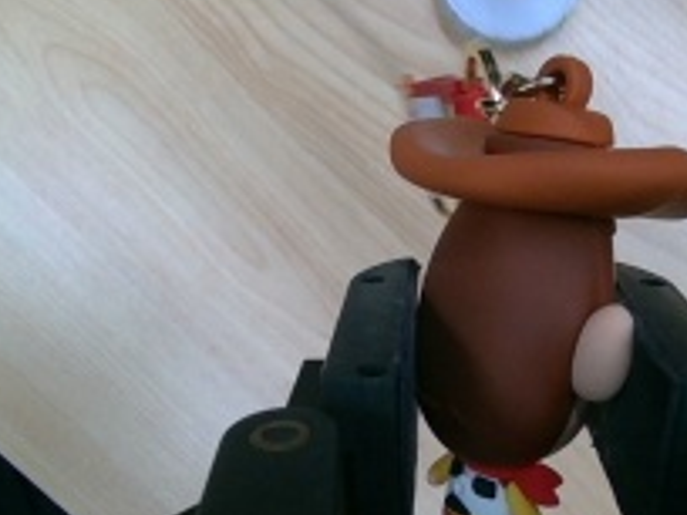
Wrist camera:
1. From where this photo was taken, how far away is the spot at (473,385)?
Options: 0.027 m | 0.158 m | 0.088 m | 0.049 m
0.088 m
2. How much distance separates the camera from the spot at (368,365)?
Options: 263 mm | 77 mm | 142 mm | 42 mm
77 mm
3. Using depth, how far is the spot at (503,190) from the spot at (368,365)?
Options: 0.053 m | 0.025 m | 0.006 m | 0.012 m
0.025 m
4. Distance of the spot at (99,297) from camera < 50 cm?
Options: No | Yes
Yes
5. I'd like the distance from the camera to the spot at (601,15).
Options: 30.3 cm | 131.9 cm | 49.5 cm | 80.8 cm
30.3 cm
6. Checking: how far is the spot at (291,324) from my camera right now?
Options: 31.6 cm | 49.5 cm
31.6 cm
